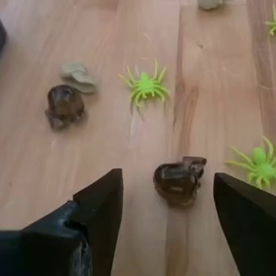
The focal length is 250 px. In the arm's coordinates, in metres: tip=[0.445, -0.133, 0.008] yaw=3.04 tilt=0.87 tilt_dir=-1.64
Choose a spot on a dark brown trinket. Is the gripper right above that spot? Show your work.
Dark brown trinket: pixel (179, 182)
Going straight down, the gripper lands at: (166, 184)
Gap right in the picture ≈ 0.005 m
Gap up in the picture ≈ -0.001 m
Picture right, in the arm's axes = (cos(yaw), sin(yaw)) = (cos(3.04), sin(3.04)) = (-0.995, 0.101)
Picture up, in the arm's axes = (-sin(yaw), cos(yaw)) = (-0.101, -0.995)
Move = gap right × picture right + gap up × picture up = 0.005 × (-0.995, 0.101) + (-0.001) × (-0.101, -0.995) = (-0.005, 0.002) m
Goal = tip + move = (0.445, -0.133) + (-0.005, 0.002) = (0.440, -0.131) m
Length of the move = √((-0.005)² + 0.002²) = 0.005 m
Lined up (within 0.02 m)? 0.005 < 0.02, so yes
